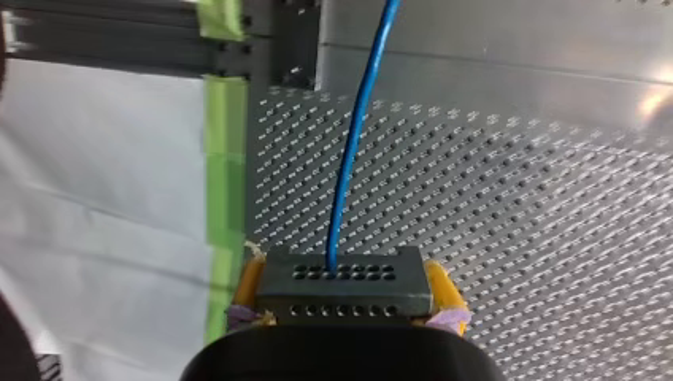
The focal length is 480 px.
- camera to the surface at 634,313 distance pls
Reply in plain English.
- The z-distance from the camera to the surface at 634,313 is 0.518m.
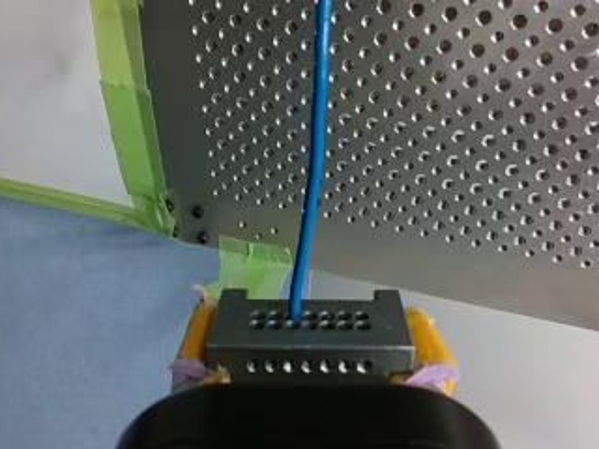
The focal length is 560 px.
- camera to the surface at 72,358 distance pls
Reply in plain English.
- The z-distance from the camera to the surface at 72,358 is 0.706m.
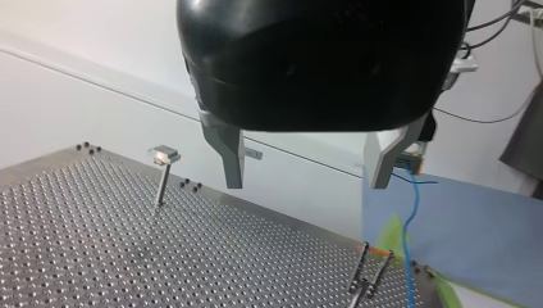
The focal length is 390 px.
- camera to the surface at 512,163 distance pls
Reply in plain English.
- The z-distance from the camera to the surface at 512,163 is 1.314m.
